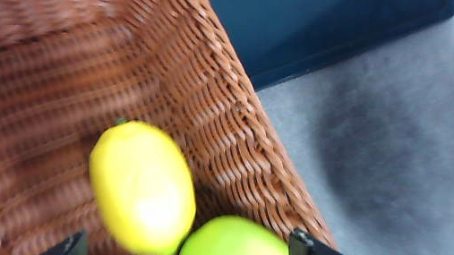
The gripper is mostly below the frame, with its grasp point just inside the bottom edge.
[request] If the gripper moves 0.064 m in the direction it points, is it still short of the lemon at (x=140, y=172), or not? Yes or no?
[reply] Yes.
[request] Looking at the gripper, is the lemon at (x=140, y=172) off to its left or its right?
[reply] The answer is left.
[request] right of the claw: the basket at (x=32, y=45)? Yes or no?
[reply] No.
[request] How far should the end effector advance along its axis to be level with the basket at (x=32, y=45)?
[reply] 170 mm forward.
